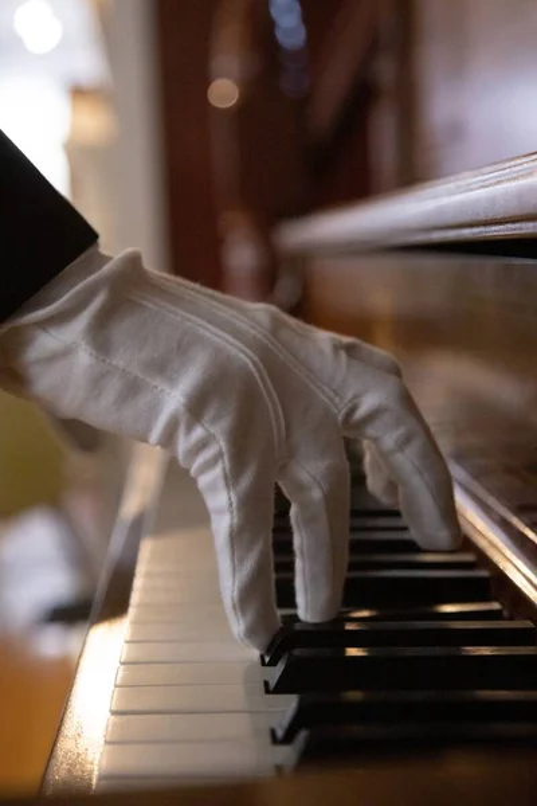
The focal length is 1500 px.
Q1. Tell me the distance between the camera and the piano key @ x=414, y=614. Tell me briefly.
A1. About 58.3 cm from the camera.

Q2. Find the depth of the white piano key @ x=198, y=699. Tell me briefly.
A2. I'd estimate 53.7 cm.

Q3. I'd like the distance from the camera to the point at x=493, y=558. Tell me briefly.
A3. Approximately 61.6 cm.

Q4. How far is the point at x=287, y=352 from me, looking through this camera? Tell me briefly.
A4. I'd estimate 56.7 cm.

